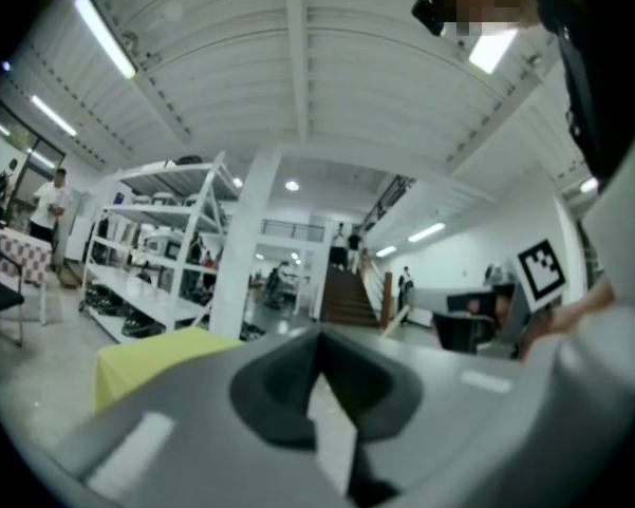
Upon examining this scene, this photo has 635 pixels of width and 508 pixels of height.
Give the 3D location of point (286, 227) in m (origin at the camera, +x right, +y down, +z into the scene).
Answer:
(-1.419, -1.223, 7.231)

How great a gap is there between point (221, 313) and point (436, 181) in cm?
297.8

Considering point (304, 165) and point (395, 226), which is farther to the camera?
point (304, 165)

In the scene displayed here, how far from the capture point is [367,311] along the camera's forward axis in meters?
3.567

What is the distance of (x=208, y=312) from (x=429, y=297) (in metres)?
1.636

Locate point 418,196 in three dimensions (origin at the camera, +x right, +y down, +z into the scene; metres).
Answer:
(1.800, -1.005, 2.455)

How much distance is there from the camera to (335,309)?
11.206 feet

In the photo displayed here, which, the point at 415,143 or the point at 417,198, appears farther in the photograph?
the point at 417,198

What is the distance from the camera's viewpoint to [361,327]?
312.9cm

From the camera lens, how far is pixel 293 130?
66.67 inches

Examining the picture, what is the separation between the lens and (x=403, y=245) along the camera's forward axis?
5.062m

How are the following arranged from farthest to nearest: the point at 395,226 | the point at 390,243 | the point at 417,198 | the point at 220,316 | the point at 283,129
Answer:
the point at 390,243 > the point at 395,226 > the point at 417,198 > the point at 283,129 > the point at 220,316

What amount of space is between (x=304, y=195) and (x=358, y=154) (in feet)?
19.027

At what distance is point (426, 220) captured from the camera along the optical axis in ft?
10.533

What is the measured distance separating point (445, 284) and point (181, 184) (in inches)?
195.00

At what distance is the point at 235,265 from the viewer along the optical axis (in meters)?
1.352

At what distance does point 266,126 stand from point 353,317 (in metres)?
3.748

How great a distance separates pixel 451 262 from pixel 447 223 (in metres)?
0.934

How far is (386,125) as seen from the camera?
4.617ft

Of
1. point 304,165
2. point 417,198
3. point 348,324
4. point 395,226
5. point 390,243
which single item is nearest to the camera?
point 417,198

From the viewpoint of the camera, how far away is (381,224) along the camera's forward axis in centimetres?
426.0

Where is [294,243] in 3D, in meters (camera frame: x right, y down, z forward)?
(-1.016, -0.461, 6.892)
